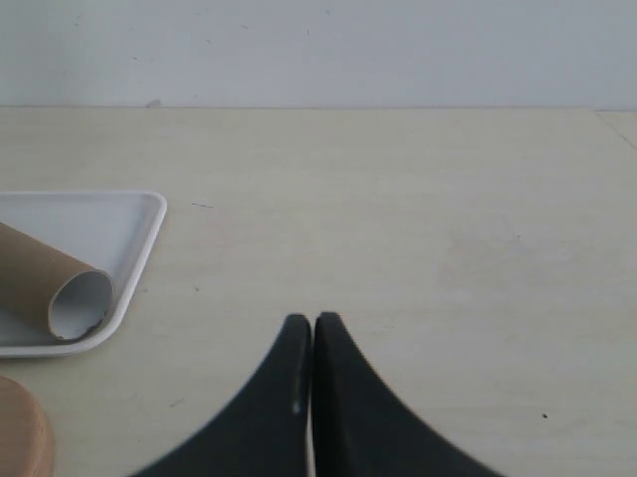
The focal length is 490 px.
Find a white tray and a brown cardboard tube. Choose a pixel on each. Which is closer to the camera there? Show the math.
White tray: pixel (106, 229), depth ≈ 44.2 cm
Brown cardboard tube: pixel (50, 288), depth ≈ 31.8 cm
Depths: 31.8 < 44.2
Closer to the camera: brown cardboard tube
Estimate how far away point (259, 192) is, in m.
0.495
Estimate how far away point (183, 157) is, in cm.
55.7
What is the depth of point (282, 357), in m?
0.093
